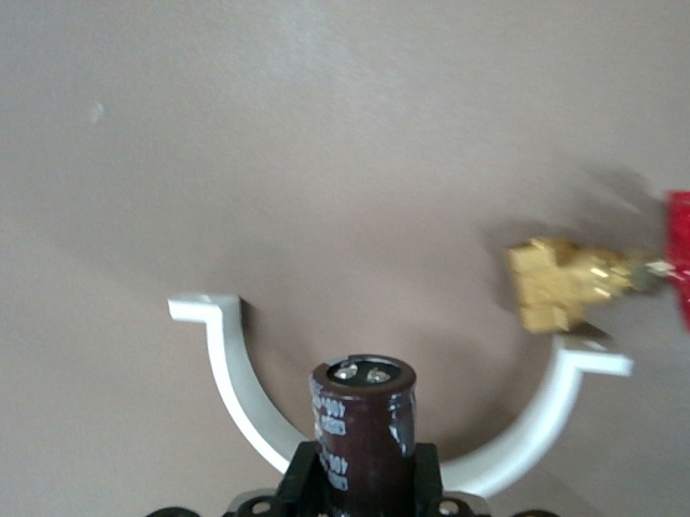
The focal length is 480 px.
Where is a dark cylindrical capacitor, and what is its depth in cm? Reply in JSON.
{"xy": [363, 393], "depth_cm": 13.2}
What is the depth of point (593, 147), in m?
0.192
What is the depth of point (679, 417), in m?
0.212
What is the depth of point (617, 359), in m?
0.187
